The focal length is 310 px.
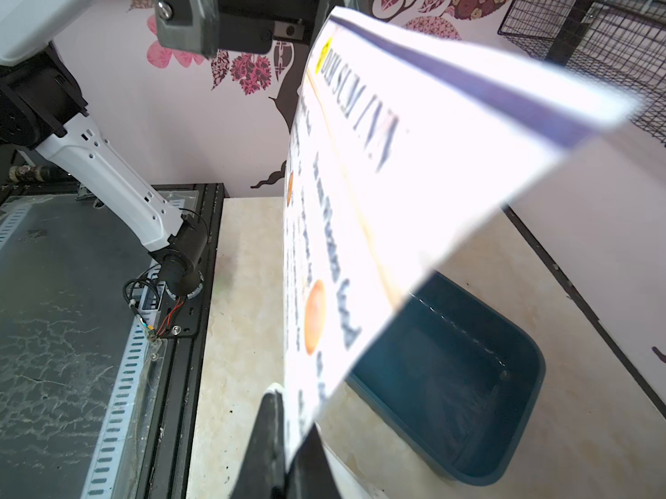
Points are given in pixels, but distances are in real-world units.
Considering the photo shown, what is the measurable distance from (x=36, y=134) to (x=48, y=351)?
36.2 centimetres

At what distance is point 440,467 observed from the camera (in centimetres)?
39.6

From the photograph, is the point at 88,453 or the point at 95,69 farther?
the point at 95,69

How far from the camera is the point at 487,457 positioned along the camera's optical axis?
17.03 inches

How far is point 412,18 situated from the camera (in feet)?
1.96

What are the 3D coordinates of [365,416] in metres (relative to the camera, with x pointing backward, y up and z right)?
(-0.478, -0.232, 0.044)

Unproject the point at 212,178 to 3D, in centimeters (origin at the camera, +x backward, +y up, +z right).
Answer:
(-77.4, 18.0, -32.7)

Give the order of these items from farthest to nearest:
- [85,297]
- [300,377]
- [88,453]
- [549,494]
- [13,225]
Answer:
[13,225] → [85,297] → [549,494] → [88,453] → [300,377]

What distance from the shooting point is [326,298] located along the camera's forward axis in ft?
0.21

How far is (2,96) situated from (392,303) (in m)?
0.41

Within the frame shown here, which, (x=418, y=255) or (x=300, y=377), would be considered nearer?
(x=418, y=255)

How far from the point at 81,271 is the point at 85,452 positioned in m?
0.32

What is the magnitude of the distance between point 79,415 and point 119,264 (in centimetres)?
26.9

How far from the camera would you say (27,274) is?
0.52 metres

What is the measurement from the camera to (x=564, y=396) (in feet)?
1.80

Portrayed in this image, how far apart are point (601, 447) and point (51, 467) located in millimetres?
764

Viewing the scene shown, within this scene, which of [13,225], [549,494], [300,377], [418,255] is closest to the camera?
[418,255]

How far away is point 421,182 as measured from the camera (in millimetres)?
46

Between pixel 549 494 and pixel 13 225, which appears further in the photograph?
pixel 13 225

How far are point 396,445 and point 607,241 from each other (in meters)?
0.53

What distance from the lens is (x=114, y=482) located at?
14.59 inches

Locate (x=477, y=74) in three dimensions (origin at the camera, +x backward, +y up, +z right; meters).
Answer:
(-0.045, 0.022, 0.019)

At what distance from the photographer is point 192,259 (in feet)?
1.53
